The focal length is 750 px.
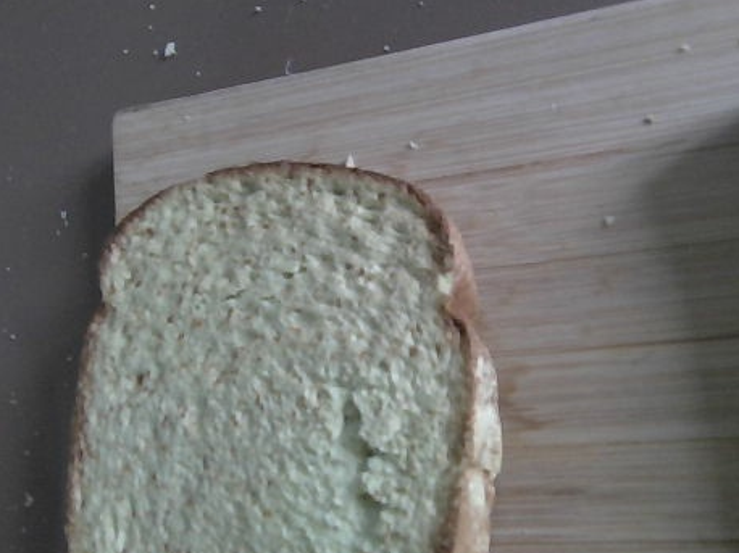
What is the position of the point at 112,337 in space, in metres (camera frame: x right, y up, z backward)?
(-0.062, -0.015, -0.180)

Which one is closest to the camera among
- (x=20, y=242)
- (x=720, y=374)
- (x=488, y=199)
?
(x=720, y=374)

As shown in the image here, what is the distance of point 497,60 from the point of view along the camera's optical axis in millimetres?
199

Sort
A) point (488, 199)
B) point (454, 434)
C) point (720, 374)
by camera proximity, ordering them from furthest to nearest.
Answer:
point (488, 199) > point (720, 374) > point (454, 434)

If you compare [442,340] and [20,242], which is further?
[20,242]

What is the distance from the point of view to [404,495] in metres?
0.146

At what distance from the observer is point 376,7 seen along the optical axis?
231 millimetres

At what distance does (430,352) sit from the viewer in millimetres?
153

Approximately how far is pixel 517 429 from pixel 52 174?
0.178m

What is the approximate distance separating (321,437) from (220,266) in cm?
4.9

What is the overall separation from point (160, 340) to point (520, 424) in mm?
89

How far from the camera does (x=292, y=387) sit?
0.525 feet

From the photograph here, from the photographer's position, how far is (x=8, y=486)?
0.240 m

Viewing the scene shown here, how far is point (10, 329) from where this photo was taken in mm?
250

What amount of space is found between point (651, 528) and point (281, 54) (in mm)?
172

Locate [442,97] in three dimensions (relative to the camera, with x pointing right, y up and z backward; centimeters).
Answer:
(2.0, 4.8, -20.2)

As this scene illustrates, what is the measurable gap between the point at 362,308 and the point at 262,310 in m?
0.024

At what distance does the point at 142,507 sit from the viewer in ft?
0.543

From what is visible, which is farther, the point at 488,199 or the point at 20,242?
the point at 20,242

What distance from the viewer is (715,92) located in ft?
0.598

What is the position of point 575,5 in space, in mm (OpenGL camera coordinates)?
(57, 75, -213)

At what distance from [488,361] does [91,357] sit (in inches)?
3.78
